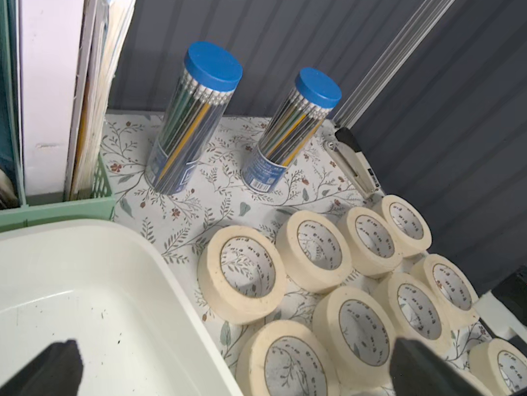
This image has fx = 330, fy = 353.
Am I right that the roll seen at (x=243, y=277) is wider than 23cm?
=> no
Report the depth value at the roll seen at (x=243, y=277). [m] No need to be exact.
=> 0.45m
